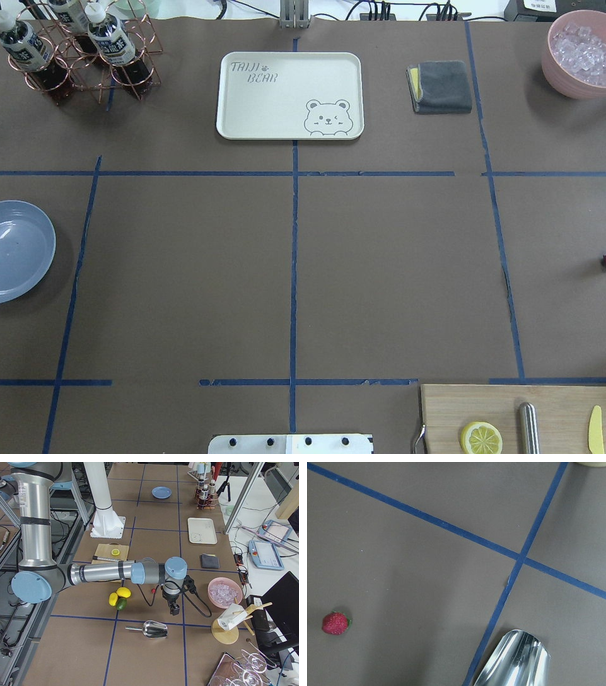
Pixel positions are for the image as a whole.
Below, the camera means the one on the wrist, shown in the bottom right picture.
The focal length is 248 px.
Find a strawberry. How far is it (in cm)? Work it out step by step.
Location: (336, 624)
Opposite edges: (334, 634), (338, 612)
Apparent span = √((338 − 334)² + (634 − 612)²) = 22 px
True span ≈ 2.9 cm
Depth = focal length × true span / apparent span = 248 × 2.9 / 22 = 32.7 cm
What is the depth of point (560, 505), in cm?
35.3
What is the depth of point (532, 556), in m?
0.35
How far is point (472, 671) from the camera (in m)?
0.36
